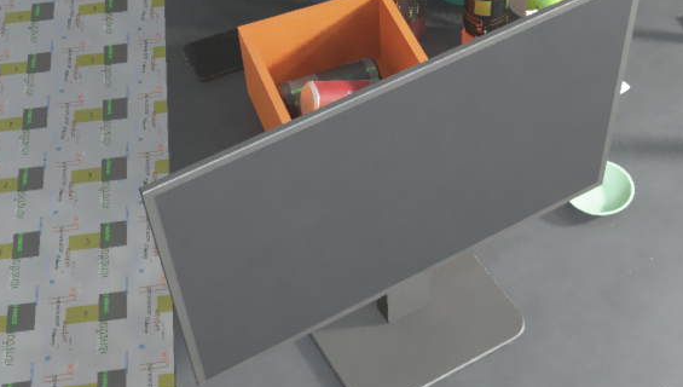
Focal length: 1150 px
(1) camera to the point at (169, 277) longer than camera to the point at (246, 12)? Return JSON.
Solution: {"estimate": false}
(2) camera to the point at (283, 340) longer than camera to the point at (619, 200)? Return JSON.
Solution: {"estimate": false}
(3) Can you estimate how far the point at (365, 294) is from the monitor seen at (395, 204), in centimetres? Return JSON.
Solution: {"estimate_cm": 13.2}
